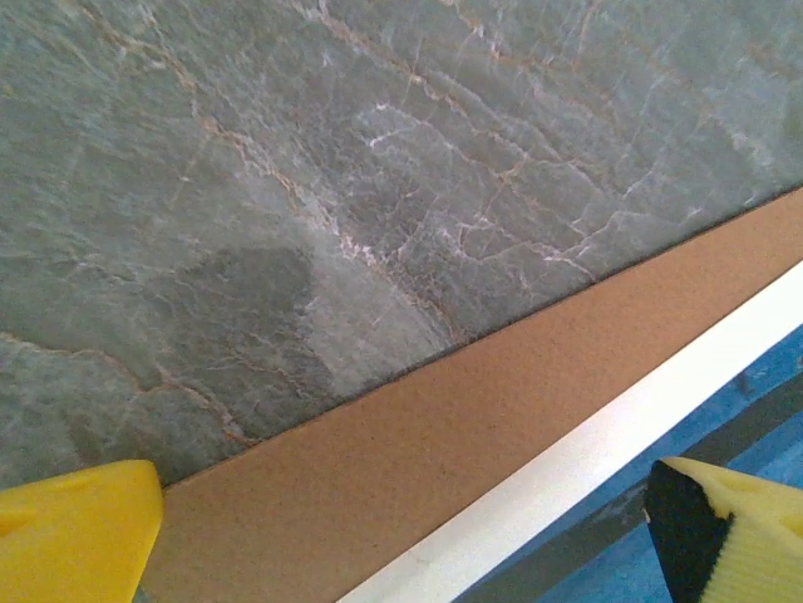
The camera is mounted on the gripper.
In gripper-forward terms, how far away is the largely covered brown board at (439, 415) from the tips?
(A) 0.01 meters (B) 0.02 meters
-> B
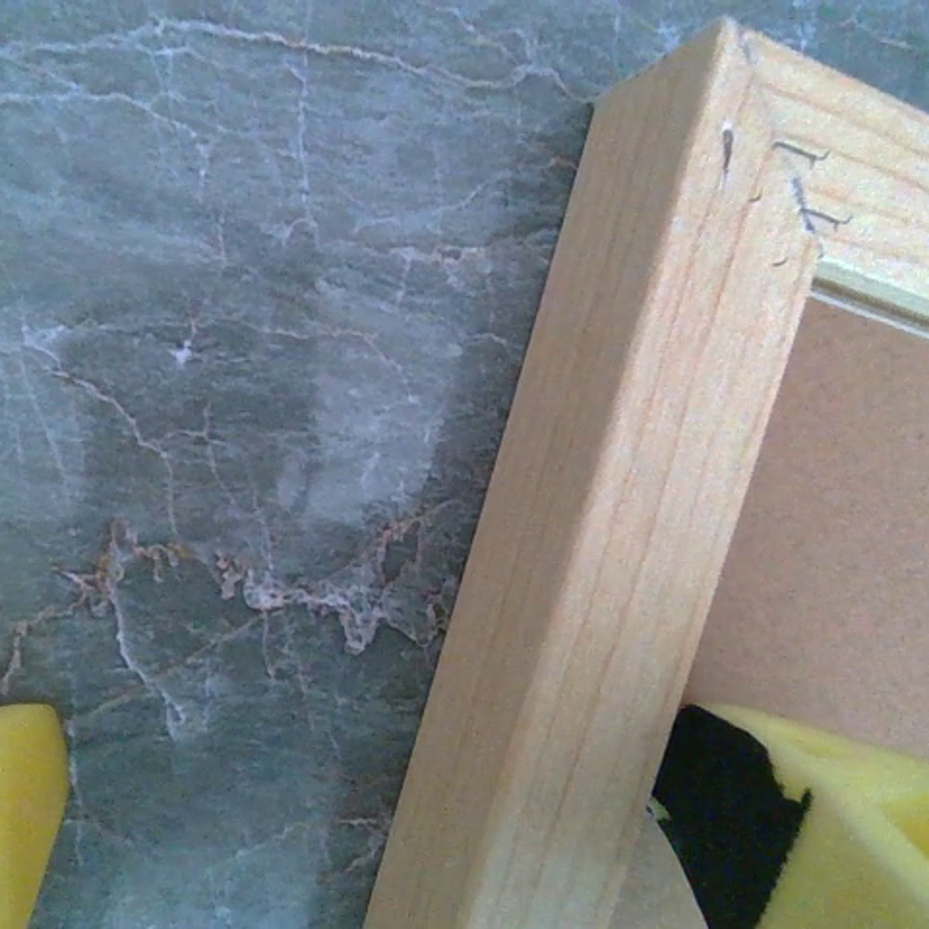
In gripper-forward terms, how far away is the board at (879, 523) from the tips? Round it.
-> 0.03 meters
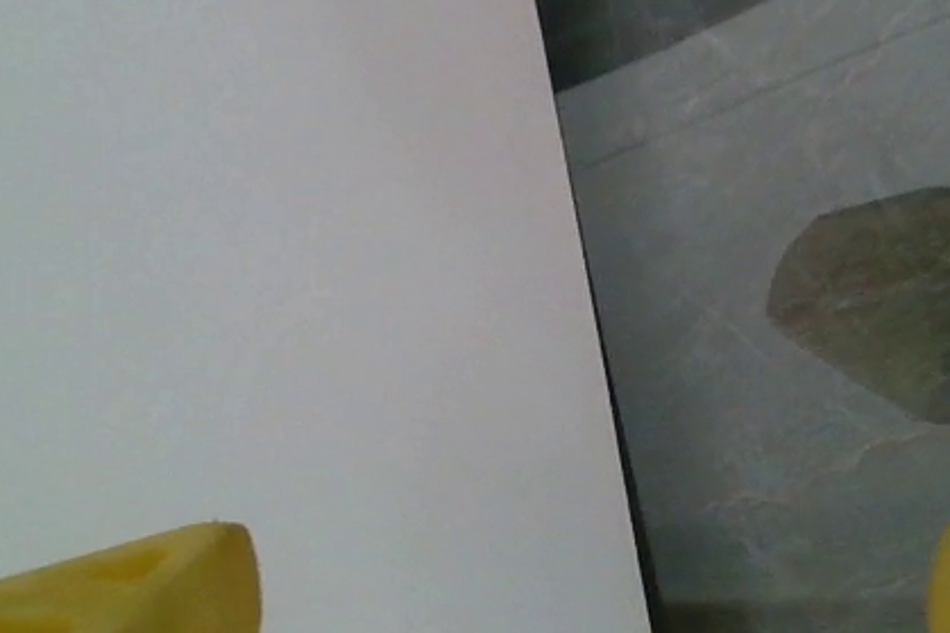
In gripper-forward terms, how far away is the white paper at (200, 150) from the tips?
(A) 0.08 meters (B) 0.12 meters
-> B
